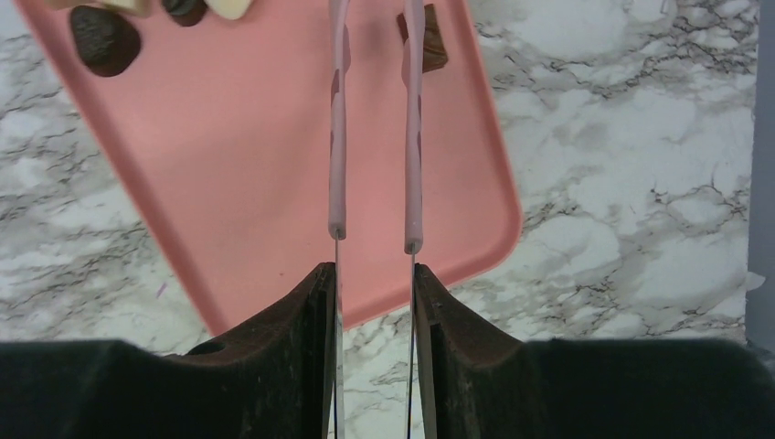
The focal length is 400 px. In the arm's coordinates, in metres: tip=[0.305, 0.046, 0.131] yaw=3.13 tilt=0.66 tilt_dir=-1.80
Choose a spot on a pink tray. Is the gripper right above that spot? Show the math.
Pink tray: pixel (208, 121)
Going straight down, the gripper lands at: (354, 212)
Error right in the image ≈ -0.083 m
Error up in the image ≈ 0.059 m
Image right, in the arm's axes = (cos(yaw), sin(yaw)) = (cos(3.13), sin(3.13)) = (-1.000, 0.012)
Image up, in the arm's axes = (-sin(yaw), cos(yaw)) = (-0.012, -1.000)
Move = error right · image right + error up · image up = -0.083 · (-1.000, 0.012) + 0.059 · (-0.012, -1.000) = (0.082, -0.060) m
Target = tip + move = (0.305, 0.046) + (0.082, -0.060) = (0.387, -0.014) m
Length of the move = √(0.082² + (-0.060)²) = 0.102 m
Lined up (within 0.02 m)? 0.102 ≥ 0.02, so no
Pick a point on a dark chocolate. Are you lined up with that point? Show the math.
Dark chocolate: pixel (106, 36)
Going straight down, the gripper lands at: (354, 212)
Error right in the image ≈ -0.123 m
Error up in the image ≈ 0.101 m
Image right, in the arm's axes = (cos(yaw), sin(yaw)) = (cos(3.13), sin(3.13)) = (-1.000, 0.012)
Image up, in the arm's axes = (-sin(yaw), cos(yaw)) = (-0.012, -1.000)
Move = error right · image right + error up · image up = -0.123 · (-1.000, 0.012) + 0.101 · (-0.012, -1.000) = (0.122, -0.102) m
Target = tip + move = (0.305, 0.046) + (0.122, -0.102) = (0.427, -0.056) m
Length of the move = √(0.122² + (-0.102)²) = 0.159 m
Lined up (within 0.02 m)? 0.159 ≥ 0.02, so no
